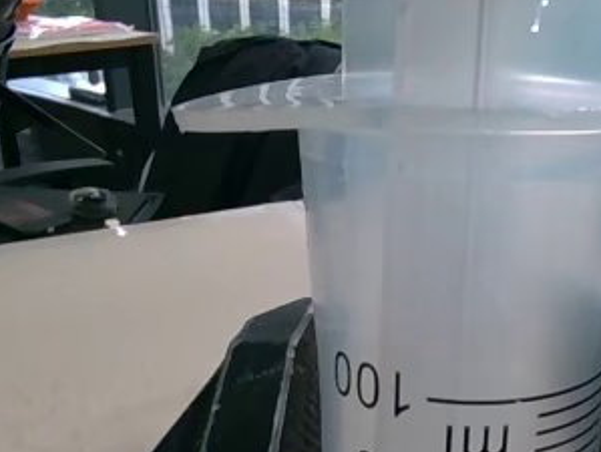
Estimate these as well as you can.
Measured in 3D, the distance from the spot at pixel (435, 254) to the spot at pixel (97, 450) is 30.6 centimeters.
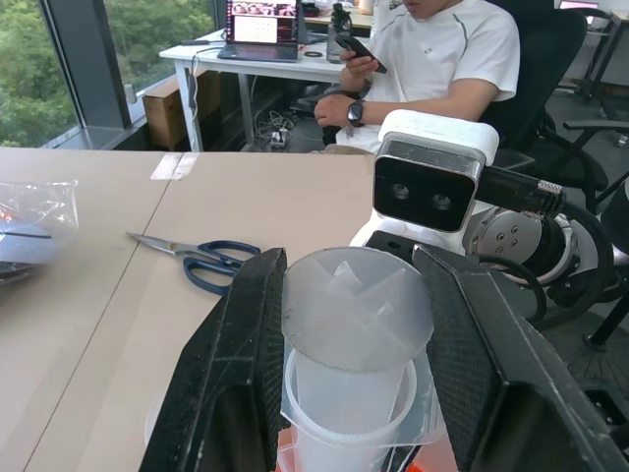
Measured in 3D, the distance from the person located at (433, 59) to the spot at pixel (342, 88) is 27.0 centimeters.
